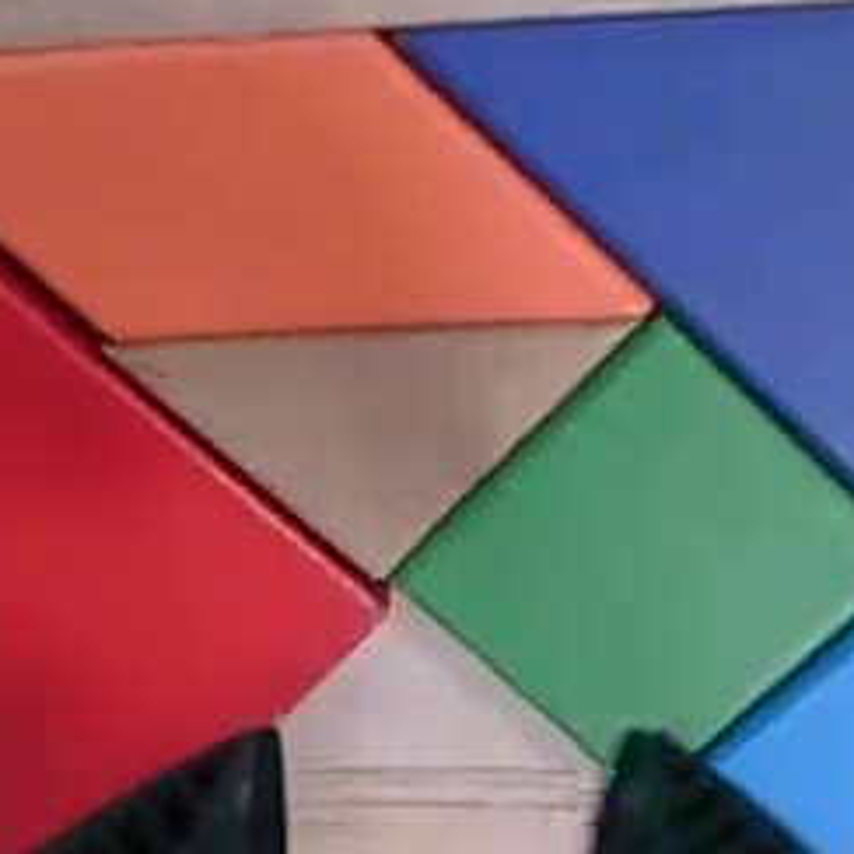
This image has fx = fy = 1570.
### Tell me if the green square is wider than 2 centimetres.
yep

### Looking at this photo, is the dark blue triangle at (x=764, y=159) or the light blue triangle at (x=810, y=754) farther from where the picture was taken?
the light blue triangle

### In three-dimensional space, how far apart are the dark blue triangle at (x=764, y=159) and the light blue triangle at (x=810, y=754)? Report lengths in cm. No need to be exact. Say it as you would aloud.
six centimetres

